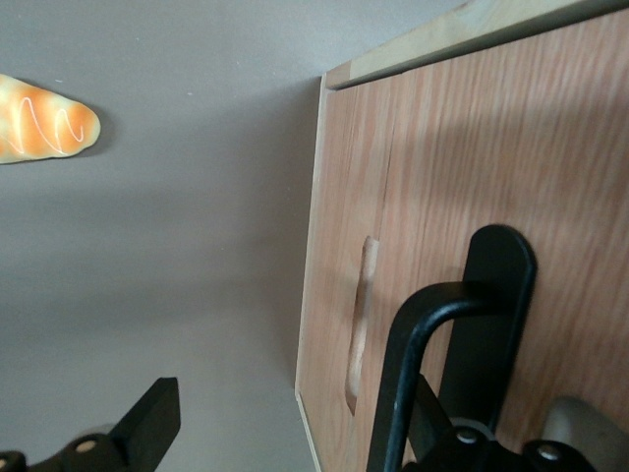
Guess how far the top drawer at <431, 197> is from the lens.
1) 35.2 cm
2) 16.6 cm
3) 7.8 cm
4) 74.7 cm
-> 2) 16.6 cm
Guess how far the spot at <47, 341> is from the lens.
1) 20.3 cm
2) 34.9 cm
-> 2) 34.9 cm
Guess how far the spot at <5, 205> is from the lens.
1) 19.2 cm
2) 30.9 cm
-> 2) 30.9 cm
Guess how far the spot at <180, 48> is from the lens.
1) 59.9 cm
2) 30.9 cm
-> 2) 30.9 cm
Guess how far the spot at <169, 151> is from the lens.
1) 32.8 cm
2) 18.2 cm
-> 1) 32.8 cm
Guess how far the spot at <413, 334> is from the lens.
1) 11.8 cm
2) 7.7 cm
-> 1) 11.8 cm
